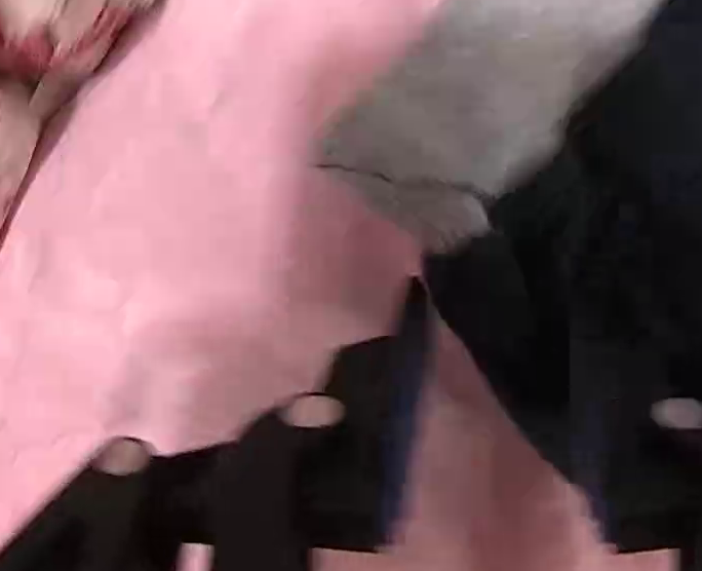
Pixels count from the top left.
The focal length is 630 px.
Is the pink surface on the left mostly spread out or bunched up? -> Mostly spread out
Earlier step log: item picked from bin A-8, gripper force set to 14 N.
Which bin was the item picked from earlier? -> The item was picked from bin A-8.
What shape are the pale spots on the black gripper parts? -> Oval
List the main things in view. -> Pink sheet, grey cloth-like item, black gripper parts, dark area at right
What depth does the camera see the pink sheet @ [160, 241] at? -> 14.7 cm
